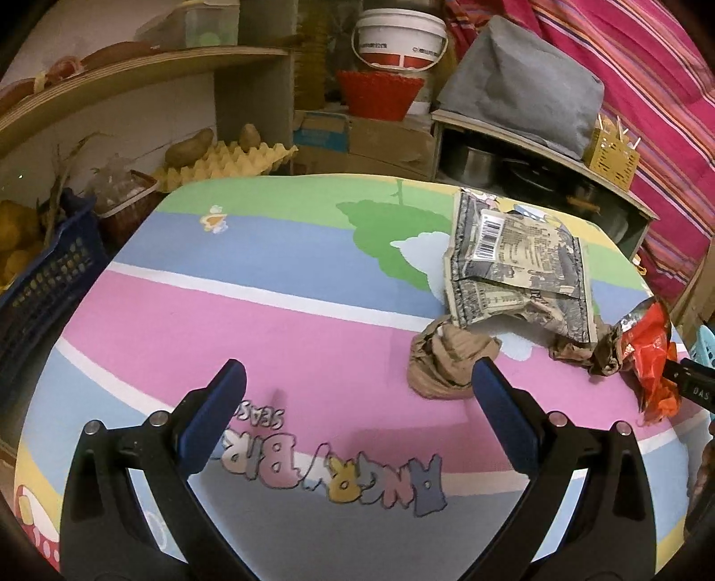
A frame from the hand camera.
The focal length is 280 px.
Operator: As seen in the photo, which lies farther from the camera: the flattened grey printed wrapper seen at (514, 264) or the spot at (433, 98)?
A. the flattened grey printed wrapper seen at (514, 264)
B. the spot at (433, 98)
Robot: B
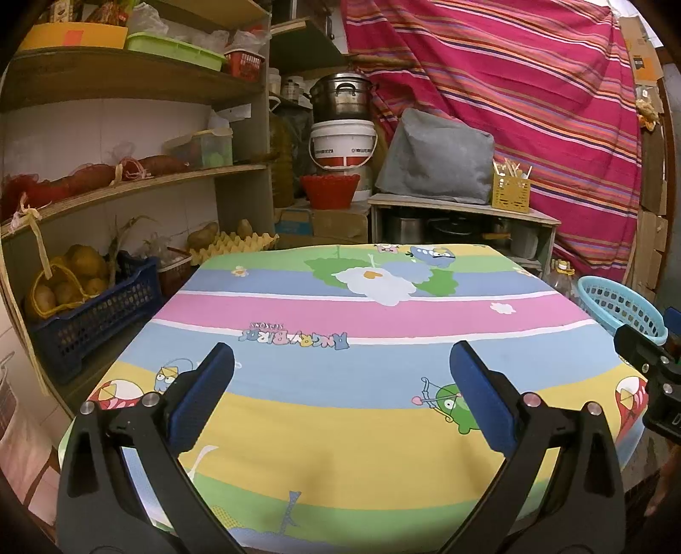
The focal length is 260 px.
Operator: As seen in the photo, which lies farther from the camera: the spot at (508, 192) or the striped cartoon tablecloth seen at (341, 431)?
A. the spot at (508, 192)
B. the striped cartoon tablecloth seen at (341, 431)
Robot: A
